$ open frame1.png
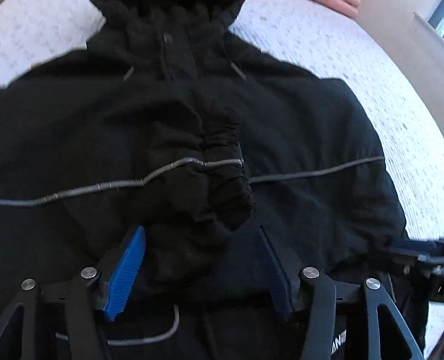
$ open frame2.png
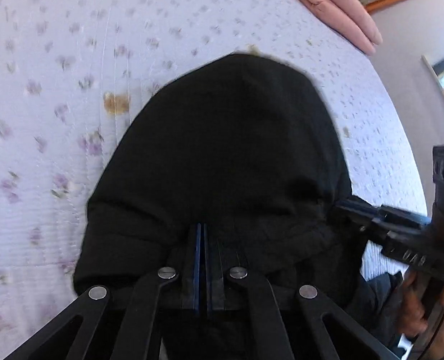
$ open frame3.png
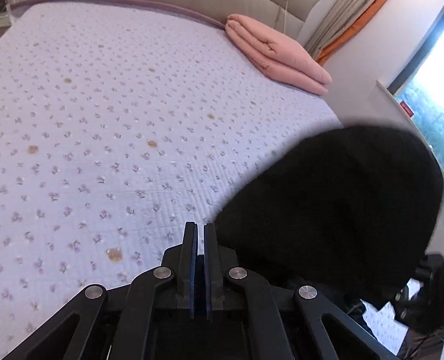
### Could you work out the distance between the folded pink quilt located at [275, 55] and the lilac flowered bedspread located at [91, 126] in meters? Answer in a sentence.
It comes to 0.92 m.

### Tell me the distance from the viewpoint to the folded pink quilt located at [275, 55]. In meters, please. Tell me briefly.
Estimated at 0.93 m.

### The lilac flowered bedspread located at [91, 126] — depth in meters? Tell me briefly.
Roughly 0.36 m.

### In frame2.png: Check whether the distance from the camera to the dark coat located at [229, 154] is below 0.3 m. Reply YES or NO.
YES

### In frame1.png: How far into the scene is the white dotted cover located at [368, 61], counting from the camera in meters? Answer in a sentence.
It's roughly 0.51 m from the lens.

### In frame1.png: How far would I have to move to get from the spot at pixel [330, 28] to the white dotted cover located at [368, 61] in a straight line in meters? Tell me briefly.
Best guess: 0.17 m.

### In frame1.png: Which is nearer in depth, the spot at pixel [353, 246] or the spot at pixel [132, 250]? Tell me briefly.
The spot at pixel [132, 250], I think.

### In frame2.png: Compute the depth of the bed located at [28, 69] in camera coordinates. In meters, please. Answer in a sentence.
That's 0.11 m.

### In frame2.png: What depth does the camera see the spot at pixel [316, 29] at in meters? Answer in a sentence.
The depth is 0.47 m.

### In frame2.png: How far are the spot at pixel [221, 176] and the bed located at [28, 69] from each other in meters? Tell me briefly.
Somewhere around 0.17 m.

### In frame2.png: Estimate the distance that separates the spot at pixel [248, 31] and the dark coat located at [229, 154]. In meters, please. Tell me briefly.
About 0.22 m, straight-line.

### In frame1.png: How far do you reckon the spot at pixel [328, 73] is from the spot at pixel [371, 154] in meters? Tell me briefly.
About 0.18 m apart.

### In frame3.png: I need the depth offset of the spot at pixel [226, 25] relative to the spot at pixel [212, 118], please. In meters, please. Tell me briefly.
0.57 m more distance.

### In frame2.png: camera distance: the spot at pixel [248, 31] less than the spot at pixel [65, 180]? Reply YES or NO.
NO

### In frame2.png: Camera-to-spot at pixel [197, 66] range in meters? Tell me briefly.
Depth: 0.19 m.

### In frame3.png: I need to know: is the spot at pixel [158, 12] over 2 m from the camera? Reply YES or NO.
NO

